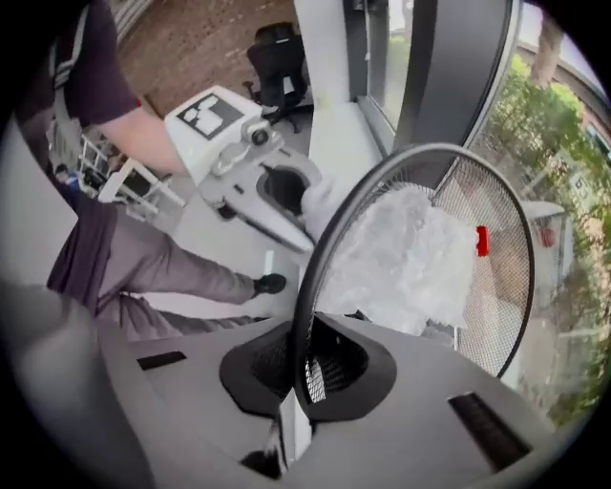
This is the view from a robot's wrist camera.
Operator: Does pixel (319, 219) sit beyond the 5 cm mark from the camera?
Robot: Yes.
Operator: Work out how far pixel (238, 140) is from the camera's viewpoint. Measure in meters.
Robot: About 0.118 m.
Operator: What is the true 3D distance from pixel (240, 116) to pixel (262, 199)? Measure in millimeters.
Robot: About 87 mm.
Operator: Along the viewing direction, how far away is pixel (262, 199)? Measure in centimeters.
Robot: About 12.8 cm.
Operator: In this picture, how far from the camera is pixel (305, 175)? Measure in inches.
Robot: About 5.7 in.
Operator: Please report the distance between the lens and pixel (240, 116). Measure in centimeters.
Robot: About 10.3 cm.
